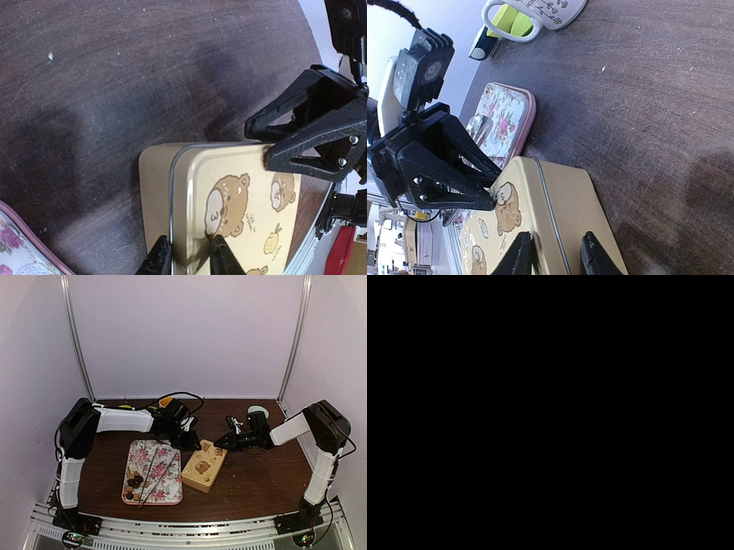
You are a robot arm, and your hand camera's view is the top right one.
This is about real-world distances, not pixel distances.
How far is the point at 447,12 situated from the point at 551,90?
641mm

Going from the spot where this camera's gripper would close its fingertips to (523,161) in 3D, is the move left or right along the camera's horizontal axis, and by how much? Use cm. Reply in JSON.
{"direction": "left", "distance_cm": 2.0}

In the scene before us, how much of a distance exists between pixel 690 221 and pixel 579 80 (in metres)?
0.16

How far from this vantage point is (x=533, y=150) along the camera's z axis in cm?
22.3

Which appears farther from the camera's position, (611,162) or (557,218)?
(611,162)

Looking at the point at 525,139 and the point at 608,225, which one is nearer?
the point at 608,225

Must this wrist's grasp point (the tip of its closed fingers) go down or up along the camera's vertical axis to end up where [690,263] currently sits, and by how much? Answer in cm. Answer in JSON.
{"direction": "down", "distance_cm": 1.8}

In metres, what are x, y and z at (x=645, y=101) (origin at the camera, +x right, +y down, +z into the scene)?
(0.067, -0.025, 0.130)

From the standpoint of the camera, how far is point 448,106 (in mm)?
179

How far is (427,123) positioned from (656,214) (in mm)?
184

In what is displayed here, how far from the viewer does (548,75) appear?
0.787 feet

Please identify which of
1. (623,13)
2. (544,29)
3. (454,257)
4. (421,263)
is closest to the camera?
(623,13)

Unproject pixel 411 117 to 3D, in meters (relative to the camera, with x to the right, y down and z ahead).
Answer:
(-0.121, -0.016, 0.136)

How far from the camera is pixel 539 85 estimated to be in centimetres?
25.0

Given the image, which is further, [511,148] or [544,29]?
[544,29]

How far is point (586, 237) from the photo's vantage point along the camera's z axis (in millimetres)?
83

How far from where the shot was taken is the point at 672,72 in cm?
11.6

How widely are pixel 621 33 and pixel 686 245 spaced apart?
18.1 centimetres

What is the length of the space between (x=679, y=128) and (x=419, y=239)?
95.8 centimetres

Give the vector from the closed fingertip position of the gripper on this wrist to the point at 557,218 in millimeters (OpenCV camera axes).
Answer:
(1, -9, 9)

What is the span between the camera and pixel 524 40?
251 millimetres

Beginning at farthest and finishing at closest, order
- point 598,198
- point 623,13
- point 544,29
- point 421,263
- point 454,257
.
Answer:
point 421,263
point 454,257
point 544,29
point 623,13
point 598,198

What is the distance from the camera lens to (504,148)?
10.53 inches

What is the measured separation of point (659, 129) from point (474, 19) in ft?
2.47

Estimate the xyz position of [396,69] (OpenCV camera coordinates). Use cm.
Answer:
(-10.1, -4.3, 9.2)

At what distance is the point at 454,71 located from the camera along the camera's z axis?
0.64 meters

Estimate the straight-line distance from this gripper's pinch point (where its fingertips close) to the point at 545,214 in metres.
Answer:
0.02
